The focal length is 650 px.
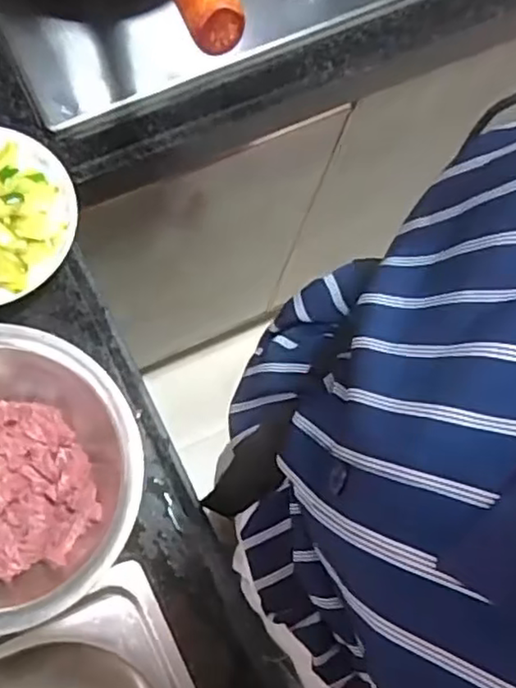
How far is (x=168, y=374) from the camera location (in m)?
1.314

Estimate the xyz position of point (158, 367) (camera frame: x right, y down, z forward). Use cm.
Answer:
(-21.5, 5.8, 132.3)

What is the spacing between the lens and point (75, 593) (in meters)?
0.438

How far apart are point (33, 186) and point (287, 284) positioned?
0.757m

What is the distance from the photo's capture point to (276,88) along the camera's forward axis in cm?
69.3

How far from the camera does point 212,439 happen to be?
1300 mm

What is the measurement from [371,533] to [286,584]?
6.83 inches

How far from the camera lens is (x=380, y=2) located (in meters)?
0.735

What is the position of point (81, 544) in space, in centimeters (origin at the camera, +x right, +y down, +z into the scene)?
(-14.2, 16.1, 48.3)

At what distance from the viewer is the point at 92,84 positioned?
0.658 metres

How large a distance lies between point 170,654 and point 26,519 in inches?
6.26

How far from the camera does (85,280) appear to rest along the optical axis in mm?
589

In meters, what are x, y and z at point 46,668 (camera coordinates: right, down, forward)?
(-0.226, 0.345, 0.624)

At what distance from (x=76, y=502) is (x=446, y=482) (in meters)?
0.346

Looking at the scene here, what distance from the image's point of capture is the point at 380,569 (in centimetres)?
22.5

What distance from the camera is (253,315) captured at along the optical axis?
135.5cm

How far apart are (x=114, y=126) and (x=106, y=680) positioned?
22.49 inches
